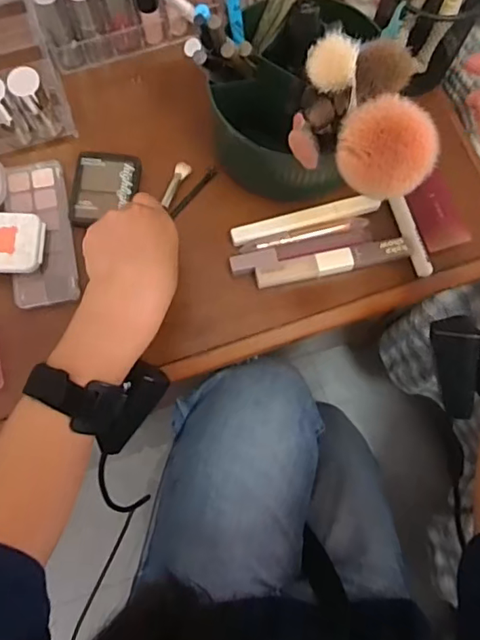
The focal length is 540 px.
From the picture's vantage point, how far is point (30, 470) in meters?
0.350

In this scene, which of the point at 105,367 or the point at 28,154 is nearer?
the point at 105,367

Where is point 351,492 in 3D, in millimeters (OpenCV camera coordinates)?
(144, 222, 703)

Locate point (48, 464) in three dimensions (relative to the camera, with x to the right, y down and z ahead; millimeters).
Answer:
(-128, 96, 358)

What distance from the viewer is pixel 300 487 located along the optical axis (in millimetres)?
588

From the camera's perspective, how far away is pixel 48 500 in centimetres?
36.0

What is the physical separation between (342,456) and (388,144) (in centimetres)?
53.4

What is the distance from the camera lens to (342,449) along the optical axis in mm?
765

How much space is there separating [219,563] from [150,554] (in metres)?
0.093

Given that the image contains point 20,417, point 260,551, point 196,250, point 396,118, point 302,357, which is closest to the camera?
point 396,118

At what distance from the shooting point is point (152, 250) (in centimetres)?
38.3

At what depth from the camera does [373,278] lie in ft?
1.534

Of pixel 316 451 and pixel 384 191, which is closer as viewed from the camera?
pixel 384 191

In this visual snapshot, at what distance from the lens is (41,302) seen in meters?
0.442

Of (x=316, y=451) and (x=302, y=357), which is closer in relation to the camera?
(x=316, y=451)

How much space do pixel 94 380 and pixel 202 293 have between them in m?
0.140

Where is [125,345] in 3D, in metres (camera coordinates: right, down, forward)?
(-0.078, 0.017, 0.365)

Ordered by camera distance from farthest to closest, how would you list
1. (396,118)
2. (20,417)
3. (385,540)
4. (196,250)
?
1. (385,540)
2. (196,250)
3. (20,417)
4. (396,118)

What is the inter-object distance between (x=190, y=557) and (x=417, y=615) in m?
0.241

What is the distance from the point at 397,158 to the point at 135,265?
0.184 meters

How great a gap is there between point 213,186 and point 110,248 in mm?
145

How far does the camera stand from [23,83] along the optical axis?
42.2cm

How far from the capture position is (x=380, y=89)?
1.017 feet
